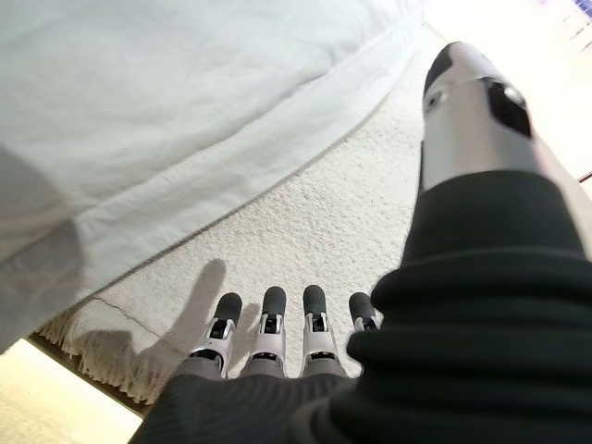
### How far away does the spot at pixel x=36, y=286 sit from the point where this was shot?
Roughly 16.8cm.

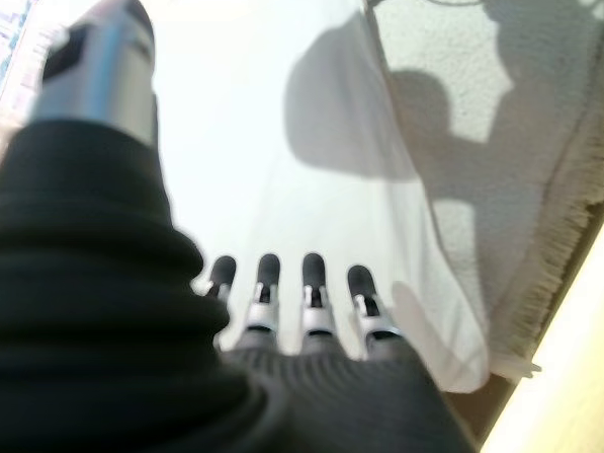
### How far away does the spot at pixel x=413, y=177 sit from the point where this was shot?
Roughly 31.2cm.

